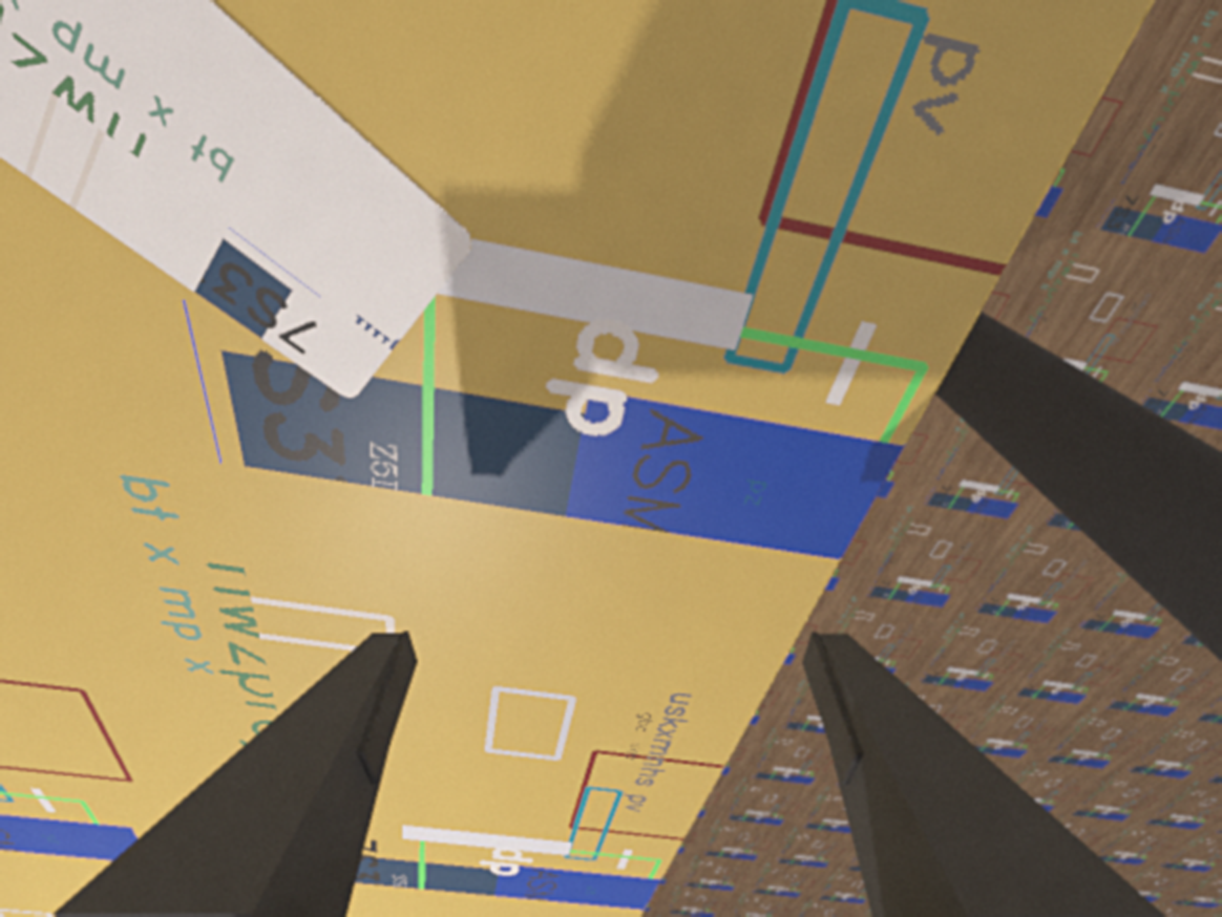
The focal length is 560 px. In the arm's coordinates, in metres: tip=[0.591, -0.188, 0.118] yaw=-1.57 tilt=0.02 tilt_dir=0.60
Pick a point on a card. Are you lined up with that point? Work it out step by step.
Card: at (224, 174)
Going straight down, the gripper lands at: (612, 536)
Gap right in the image ≈ -0.080 m
Gap up in the image ≈ 0.097 m
Image right, in the arm's axes = (cos(yaw), sin(yaw)) = (cos(-1.57), sin(-1.57)) = (0.001, -1.000)
Image up, in the arm's axes = (-sin(yaw), cos(yaw)) = (1.000, 0.001)
Move = gap right * image right + gap up * image up = -0.080 * (0.001, -1.000) + 0.097 * (1.000, 0.001) = (0.097, 0.080) m
Target = tip + move = (0.591, -0.188) + (0.097, 0.080) = (0.688, -0.108) m
Distance to move = sqrt(0.097^2 + 0.080^2) = 0.126 m
Lined up (within 0.02 m)? 0.126 >= 0.02, so no
